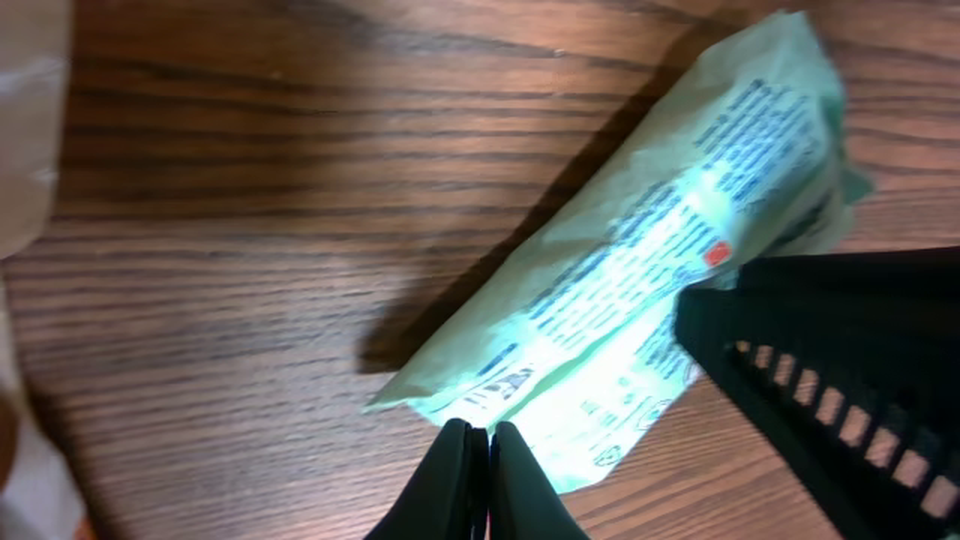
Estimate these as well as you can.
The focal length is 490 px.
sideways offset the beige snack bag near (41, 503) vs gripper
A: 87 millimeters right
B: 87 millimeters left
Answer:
B: 87 millimeters left
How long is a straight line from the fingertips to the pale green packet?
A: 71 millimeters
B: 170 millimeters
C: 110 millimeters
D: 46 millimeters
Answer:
A: 71 millimeters
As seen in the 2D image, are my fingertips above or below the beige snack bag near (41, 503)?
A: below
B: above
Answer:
B: above
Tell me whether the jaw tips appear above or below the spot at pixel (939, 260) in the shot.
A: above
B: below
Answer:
B: below
